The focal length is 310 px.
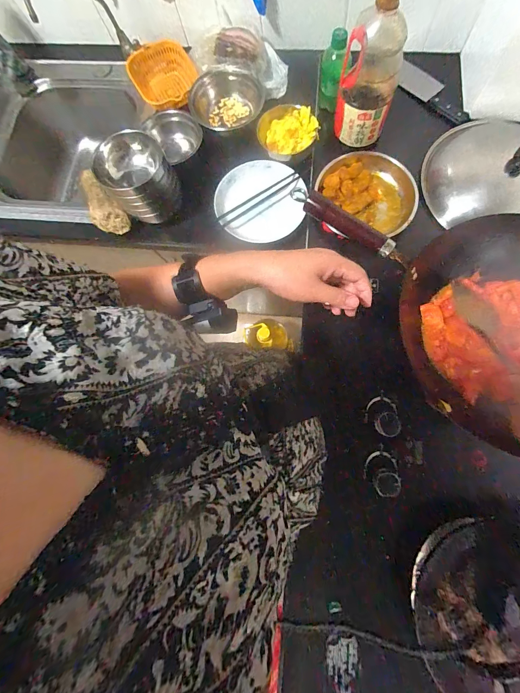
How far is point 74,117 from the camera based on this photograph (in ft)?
2.89

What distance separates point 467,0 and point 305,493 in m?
1.00

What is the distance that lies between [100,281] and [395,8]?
0.59 m

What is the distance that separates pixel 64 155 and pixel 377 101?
39.20 inches

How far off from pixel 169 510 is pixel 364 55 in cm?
70.9

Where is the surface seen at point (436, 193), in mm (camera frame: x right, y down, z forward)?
(408, -358, 638)

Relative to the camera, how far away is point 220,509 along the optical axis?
0.681ft

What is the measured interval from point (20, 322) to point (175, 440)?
0.401 feet

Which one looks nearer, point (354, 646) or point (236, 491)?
point (236, 491)

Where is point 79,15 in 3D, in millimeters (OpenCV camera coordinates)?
(-462, -855, 730)

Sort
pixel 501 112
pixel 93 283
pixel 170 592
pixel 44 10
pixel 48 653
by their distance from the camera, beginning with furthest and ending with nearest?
pixel 44 10
pixel 501 112
pixel 93 283
pixel 170 592
pixel 48 653

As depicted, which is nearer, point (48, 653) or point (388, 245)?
point (48, 653)

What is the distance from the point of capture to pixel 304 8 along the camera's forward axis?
62.7 cm

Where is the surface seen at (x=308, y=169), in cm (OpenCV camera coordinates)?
(10.6, -38.4, 61.0)

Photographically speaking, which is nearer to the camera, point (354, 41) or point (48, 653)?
point (48, 653)

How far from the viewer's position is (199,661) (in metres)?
0.16

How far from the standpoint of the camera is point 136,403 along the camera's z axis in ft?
0.76

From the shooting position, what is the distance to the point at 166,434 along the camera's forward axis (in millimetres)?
231

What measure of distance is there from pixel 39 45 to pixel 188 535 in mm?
1207

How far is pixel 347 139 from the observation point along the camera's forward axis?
607 mm

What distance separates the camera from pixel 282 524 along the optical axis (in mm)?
231

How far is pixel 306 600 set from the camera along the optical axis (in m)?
0.59

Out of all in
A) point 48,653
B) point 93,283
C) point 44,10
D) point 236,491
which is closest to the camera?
point 48,653
